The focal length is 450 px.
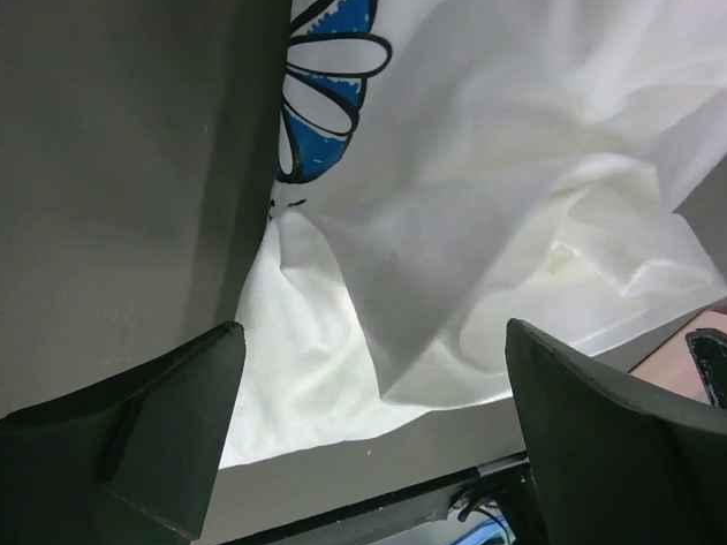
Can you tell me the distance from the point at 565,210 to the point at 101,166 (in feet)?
0.488

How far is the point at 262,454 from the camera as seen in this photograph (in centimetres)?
20.7

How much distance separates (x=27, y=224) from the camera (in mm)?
134

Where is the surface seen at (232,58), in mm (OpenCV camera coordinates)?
(-36, -59, 123)

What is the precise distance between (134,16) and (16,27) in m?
0.025

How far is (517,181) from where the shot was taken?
146 mm

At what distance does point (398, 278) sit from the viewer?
0.137 meters

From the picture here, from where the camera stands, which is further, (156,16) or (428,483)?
(428,483)

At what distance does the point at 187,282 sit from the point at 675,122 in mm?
226

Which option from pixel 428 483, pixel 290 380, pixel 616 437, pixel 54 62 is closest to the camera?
pixel 616 437

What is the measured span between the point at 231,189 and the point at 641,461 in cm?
13.4

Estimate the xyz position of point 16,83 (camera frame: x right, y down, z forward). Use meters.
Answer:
(-0.084, -0.046, 0.109)

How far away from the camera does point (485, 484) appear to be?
0.589 meters

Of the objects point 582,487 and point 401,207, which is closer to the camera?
point 582,487

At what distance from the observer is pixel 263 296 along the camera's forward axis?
0.148 meters

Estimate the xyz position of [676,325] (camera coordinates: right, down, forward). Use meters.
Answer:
(0.319, 0.054, 0.448)

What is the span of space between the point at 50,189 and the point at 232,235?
0.185ft

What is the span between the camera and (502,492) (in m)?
0.614

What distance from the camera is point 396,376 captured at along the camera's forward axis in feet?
0.461

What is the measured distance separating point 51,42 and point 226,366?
0.303 ft

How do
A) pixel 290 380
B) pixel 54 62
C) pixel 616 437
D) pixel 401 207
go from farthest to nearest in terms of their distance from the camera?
1. pixel 290 380
2. pixel 401 207
3. pixel 54 62
4. pixel 616 437

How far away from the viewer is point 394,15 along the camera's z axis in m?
0.117
